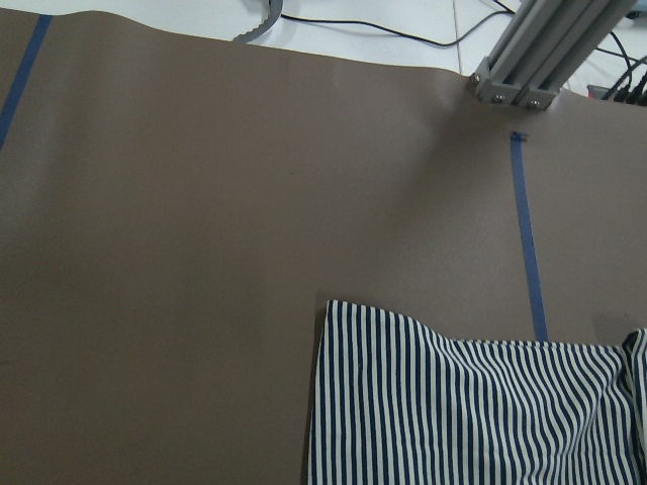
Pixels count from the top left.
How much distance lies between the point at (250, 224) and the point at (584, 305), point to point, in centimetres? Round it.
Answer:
Just about 26 centimetres.
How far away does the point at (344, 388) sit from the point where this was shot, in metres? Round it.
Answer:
The depth is 0.30 metres.
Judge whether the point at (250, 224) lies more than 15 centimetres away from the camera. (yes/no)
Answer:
yes
